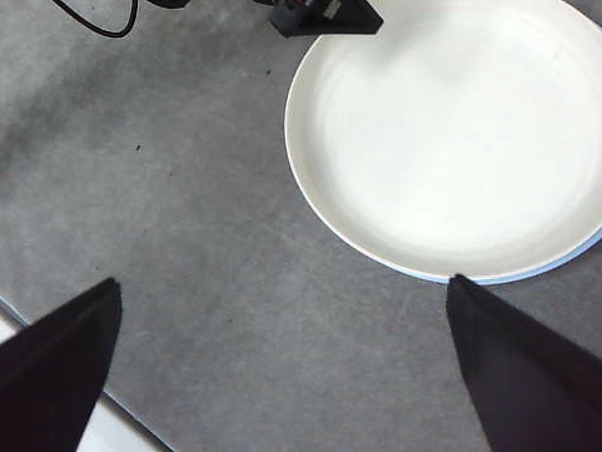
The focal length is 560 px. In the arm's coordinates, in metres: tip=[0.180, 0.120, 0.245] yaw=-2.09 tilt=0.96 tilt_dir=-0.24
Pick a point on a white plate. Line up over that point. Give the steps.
White plate: at (462, 124)
Spot straight below the gripper: (438, 416)
Error right in the picture ≈ 0.039 m
Error up in the picture ≈ 0.171 m
Picture right, in the arm's axes = (cos(yaw), sin(yaw)) = (cos(-2.09), sin(-2.09)) = (-0.496, -0.868)
Picture up, in the arm's axes = (-sin(yaw), cos(yaw)) = (0.868, -0.496)
Move = error right × picture right + error up × picture up = 0.039 × (-0.496, -0.868) + 0.171 × (0.868, -0.496) = (0.129, -0.119) m
New position = tip + move = (0.180, 0.120) + (0.129, -0.119) = (0.309, 0.001) m
Length of the move = √(0.129² + (-0.119)²) = 0.176 m
Lined up before moving (within 0.02 m)? 0.176 ≥ 0.02, so no
